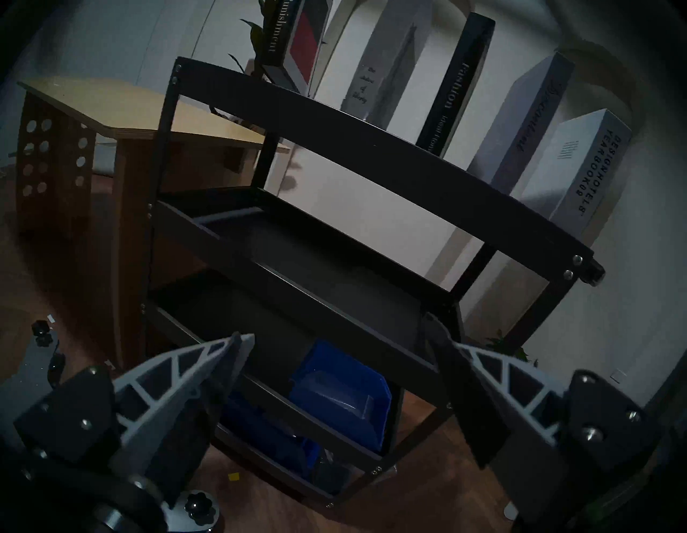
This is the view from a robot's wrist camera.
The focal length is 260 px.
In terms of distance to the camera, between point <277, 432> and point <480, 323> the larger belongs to point <480, 323>.
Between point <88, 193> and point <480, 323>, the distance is 268.7 centimetres.
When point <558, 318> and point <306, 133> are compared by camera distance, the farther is point <558, 318>.
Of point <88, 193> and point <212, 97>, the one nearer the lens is point <212, 97>.
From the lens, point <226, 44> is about 180.4 centimetres away.
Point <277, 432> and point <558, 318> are 182.4 centimetres apart.
